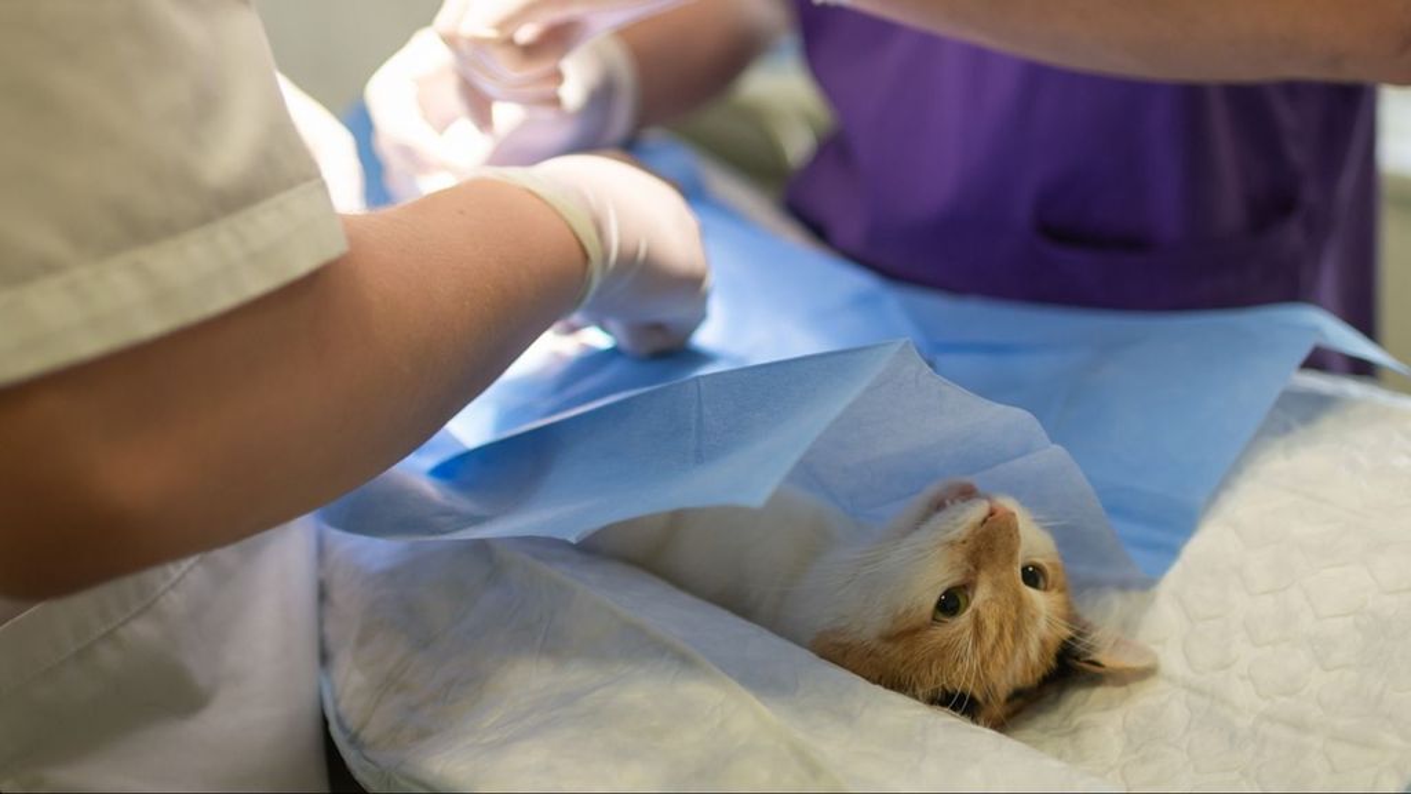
1. Checking: how far is the cat at (890, 592) from my camera right now? In inches, please.
32.4 inches.
2. Depth reading at the point at (882, 434)? In inches, please.
32.1 inches.
3. Could you work out the distance between the cat at (890, 592) and the white latex glove at (513, 130)? In inches, please.
14.7 inches.
